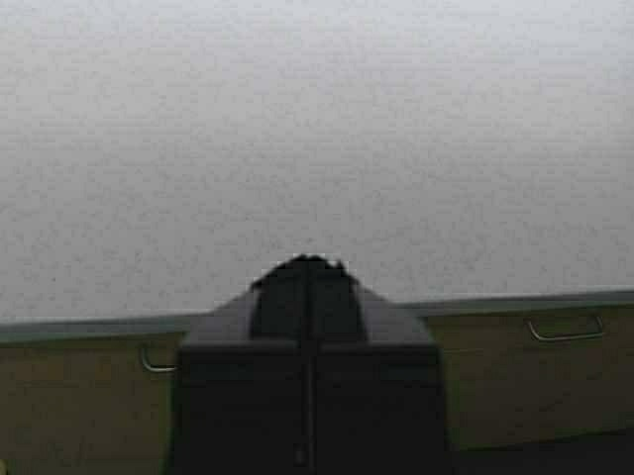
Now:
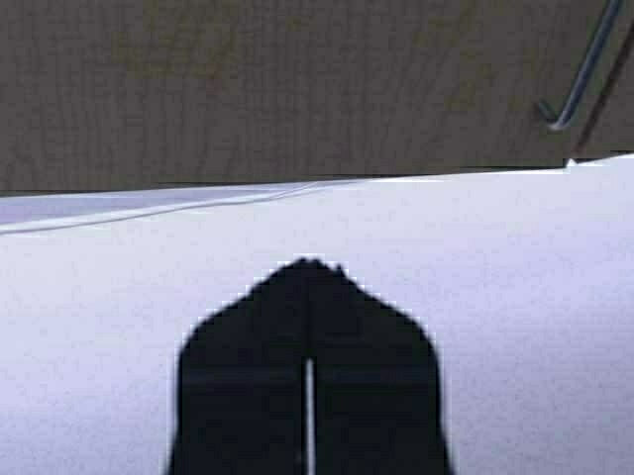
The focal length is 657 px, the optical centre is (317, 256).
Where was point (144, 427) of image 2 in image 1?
[104, 71]
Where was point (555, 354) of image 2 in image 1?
[505, 105]
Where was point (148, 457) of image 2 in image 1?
[105, 98]
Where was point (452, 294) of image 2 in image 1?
[421, 37]
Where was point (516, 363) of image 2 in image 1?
[468, 103]
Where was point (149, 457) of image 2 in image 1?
[106, 98]
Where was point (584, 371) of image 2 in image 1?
[528, 123]
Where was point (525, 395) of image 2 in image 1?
[470, 128]
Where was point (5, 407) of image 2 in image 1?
out of view
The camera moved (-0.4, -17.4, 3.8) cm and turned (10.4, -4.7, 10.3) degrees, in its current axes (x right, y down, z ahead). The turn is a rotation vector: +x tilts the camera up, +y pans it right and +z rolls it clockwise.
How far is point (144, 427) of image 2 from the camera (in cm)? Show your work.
Same point in image 1: (104, 71)
Lens distortion: small
Corrected for the turn = (104, 71) rotated by (-10.4, 4.7, -10.3) degrees = (150, 231)
Disparity in y = 231 - 427 = -196 px
Pixels from centre = 231 - 256 = -25 px
Depth = (focal length · move down - pixels from centre · move ahead) / disparity = (657 · (-17.4) - (-25) · 3.8) / (-196) = (-11431.8 - (-95)) / (-196) = -11336.8 / (-196) = 57.8 cm
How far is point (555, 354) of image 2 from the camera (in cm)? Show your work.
Same point in image 1: (505, 105)
Lens distortion: small
Corrected for the turn = (505, 105) rotated by (-10.4, 4.7, -10.3) degrees = (539, 188)
Disparity in y = 188 - 354 = -166 px
Pixels from centre = 188 - 256 = -68 px
Depth = (focal length · move down - pixels from centre · move ahead) / disparity = (657 · (-17.4) - (-68) · 3.8) / (-166) = (-11431.8 - (-258.4)) / (-166) = -11173.4 / (-166) = 67.3 cm
